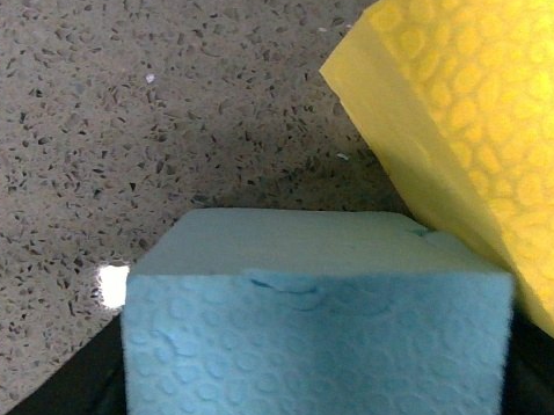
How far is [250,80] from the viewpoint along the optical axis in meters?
0.120

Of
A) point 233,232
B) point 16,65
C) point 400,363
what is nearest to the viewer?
point 400,363

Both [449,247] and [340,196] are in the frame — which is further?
[340,196]

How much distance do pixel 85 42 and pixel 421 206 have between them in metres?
0.095

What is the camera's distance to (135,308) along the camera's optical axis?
0.218ft

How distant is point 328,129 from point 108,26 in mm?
64

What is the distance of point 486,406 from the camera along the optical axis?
6.8 cm

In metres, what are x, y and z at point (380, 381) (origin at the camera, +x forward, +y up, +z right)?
(0.068, -0.025, 0.015)

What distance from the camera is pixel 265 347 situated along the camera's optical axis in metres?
0.066

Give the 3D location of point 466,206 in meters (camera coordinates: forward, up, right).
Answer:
(0.071, 0.000, 0.029)

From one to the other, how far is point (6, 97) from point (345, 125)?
92mm

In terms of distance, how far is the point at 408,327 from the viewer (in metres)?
0.067

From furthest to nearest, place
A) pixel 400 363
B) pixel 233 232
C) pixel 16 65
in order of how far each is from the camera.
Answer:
pixel 16 65
pixel 233 232
pixel 400 363

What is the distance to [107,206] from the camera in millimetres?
126

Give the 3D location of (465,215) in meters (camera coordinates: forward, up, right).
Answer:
(0.073, -0.001, 0.029)

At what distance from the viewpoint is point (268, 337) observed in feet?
0.217

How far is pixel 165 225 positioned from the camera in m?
0.126

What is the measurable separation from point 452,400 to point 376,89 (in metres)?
0.050

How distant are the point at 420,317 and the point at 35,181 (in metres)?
0.107

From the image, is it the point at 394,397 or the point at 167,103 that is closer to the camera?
the point at 394,397

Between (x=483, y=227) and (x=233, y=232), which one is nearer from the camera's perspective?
(x=483, y=227)

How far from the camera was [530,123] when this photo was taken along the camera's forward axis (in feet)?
0.202

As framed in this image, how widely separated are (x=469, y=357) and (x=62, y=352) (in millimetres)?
112
